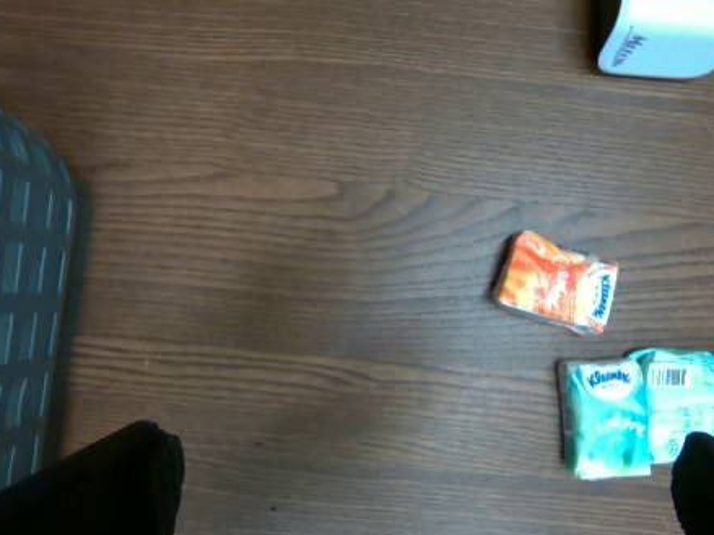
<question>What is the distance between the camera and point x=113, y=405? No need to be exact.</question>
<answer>38 cm</answer>
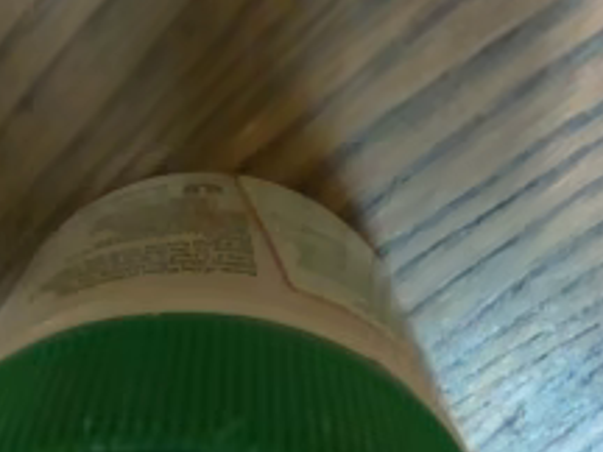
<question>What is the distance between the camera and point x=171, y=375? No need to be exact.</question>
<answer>8 cm</answer>
